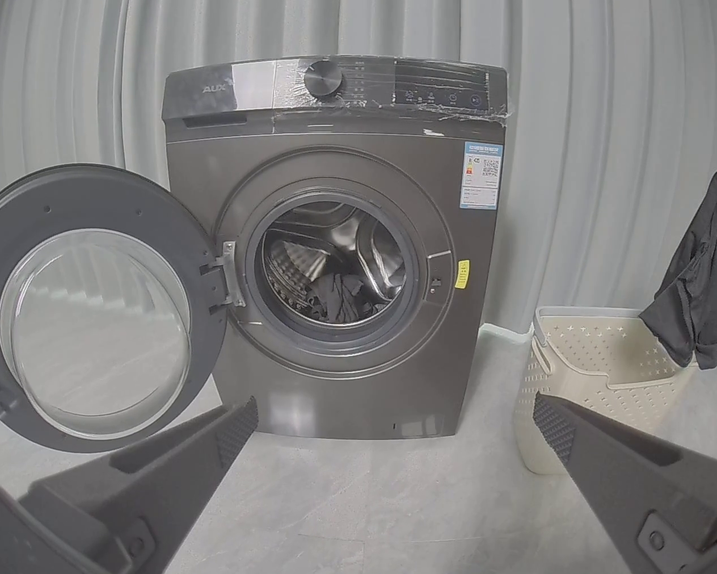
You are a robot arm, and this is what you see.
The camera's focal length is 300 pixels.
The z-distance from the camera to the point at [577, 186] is 0.855 m.
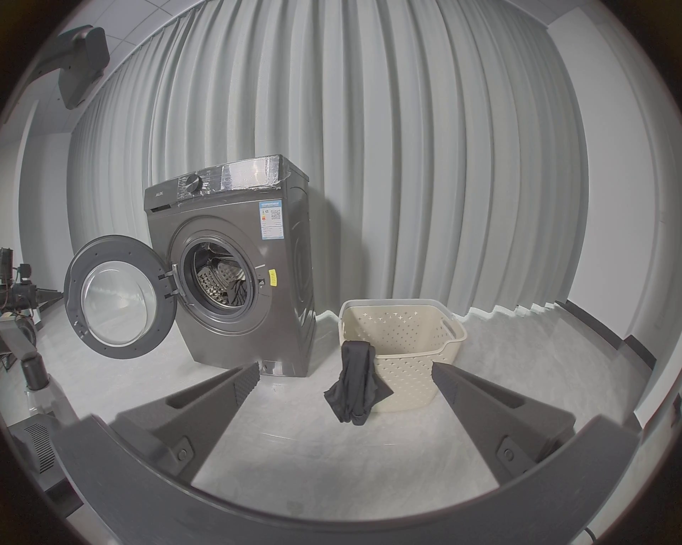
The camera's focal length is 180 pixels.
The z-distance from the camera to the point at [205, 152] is 0.864 m.
